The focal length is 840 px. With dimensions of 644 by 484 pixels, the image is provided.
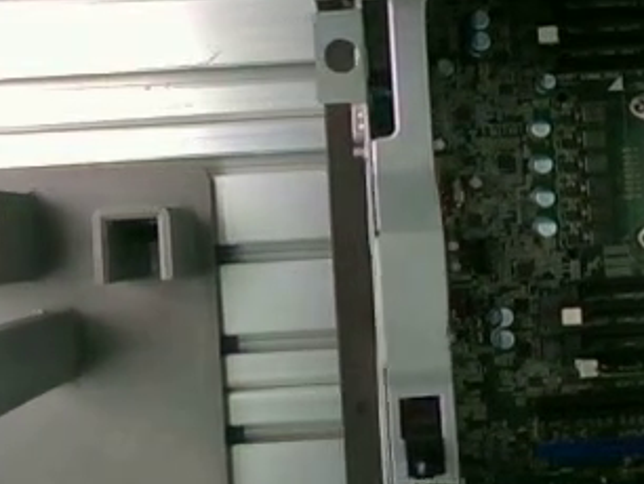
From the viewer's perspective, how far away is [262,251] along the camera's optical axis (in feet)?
1.227

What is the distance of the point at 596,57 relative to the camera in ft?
1.121

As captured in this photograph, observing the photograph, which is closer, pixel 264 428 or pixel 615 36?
pixel 615 36

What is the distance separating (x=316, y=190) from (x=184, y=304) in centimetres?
7.6

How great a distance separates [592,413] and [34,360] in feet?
0.739

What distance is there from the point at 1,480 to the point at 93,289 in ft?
0.302

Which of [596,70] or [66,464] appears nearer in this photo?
[596,70]

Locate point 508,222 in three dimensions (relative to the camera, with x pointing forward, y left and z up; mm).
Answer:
(348, -78, 8)

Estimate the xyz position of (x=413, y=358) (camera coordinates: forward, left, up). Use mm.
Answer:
(201, -22, -28)

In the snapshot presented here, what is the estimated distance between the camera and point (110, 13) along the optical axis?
14.75 inches

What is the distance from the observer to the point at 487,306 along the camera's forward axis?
0.348 meters

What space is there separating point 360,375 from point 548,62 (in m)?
0.153

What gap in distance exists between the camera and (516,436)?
1.147ft

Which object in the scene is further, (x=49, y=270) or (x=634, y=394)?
(x=49, y=270)

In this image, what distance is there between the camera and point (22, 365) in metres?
0.317

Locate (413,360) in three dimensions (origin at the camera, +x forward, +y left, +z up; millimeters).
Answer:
(201, -22, -28)

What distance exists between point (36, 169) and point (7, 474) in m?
0.133

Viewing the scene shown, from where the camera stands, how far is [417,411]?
0.202m

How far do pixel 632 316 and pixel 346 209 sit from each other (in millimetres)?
128

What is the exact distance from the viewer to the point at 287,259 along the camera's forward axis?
1.225 feet

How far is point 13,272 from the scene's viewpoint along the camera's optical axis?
0.350 metres
